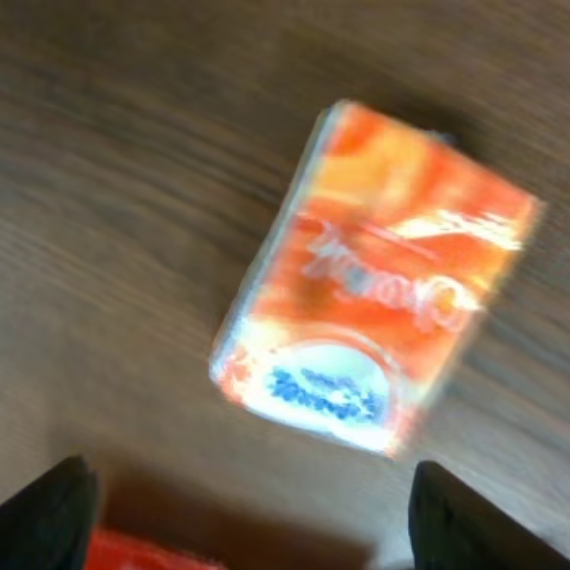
Prompt: What is the forward (approach-axis) distance from the jaw tips to the packet @ x=404, y=227?
(A) 0.04m (B) 0.06m
Response: (A)

Prompt: Estimate how far the packet @ x=404, y=227 sits to the left or right of the gripper tips.
(A) 0.03m to the right (B) 0.03m to the left
Response: (A)

Prompt: Is the packet @ x=404, y=227 higher or lower than the gripper's aim point in the wrist camera, and by what distance?
(A) 0.04m up (B) 0.04m down
Response: (A)

